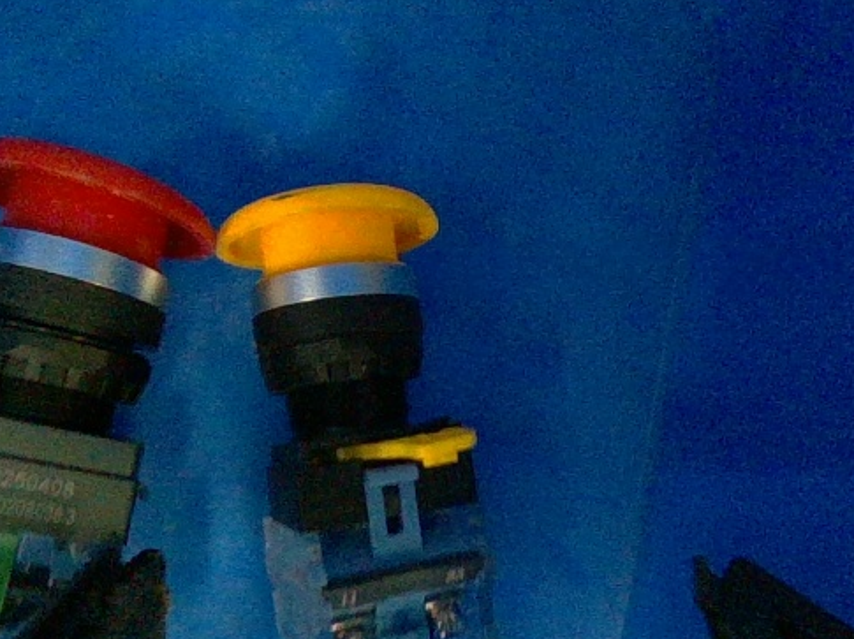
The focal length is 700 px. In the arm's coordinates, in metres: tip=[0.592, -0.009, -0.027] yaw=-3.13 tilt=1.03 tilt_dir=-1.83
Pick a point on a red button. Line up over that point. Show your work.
Red button: at (78, 199)
Where the gripper would land: (373, 603)
Offset right in the image ≈ -0.058 m
Offset up in the image ≈ 0.057 m
Image right, in the arm's axes = (cos(yaw), sin(yaw)) = (cos(-3.13), sin(-3.13)) = (-1.000, -0.012)
Image up, in the arm's axes = (-sin(yaw), cos(yaw)) = (0.012, -1.000)
Move = offset right * image right + offset up * image up = -0.058 * (-1.000, -0.012) + 0.057 * (0.012, -1.000) = (0.059, -0.056) m
Target = tip + move = (0.592, -0.009) + (0.059, -0.056) = (0.651, -0.065) m
Distance to move = sqrt(0.059^2 + (-0.056)^2) = 0.081 m
Already lined up (within 0.02 m)? 0.081 >= 0.02, so no
